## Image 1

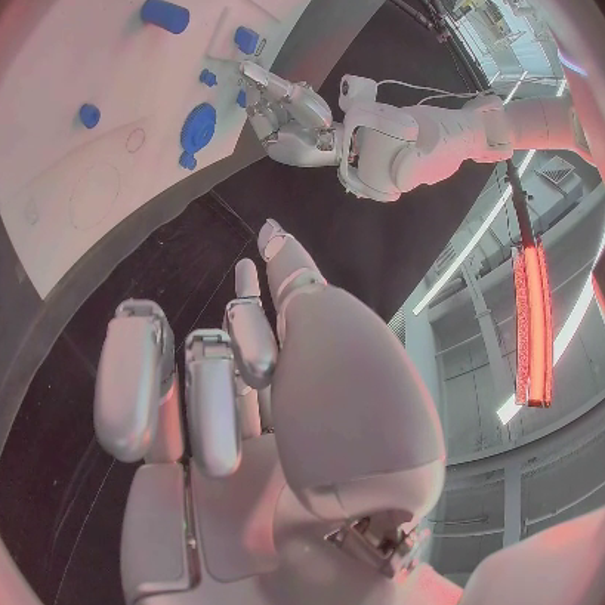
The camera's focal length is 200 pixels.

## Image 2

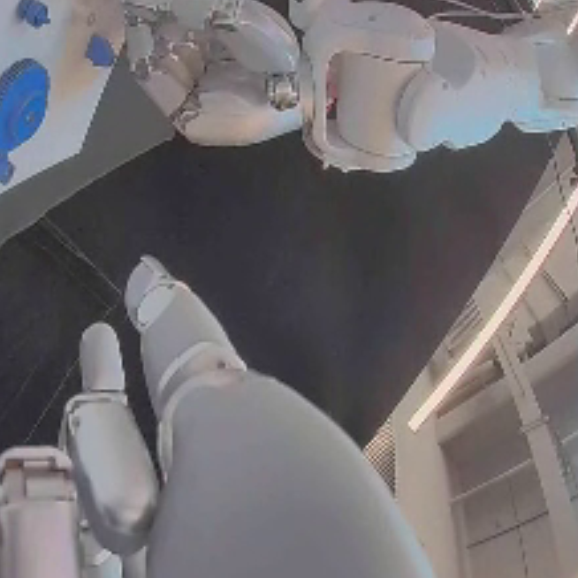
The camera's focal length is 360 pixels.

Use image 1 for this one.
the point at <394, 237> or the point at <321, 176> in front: point at <321, 176>
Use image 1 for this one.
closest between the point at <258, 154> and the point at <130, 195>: point at <130, 195>
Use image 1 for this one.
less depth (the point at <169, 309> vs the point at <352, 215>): point at <169, 309>
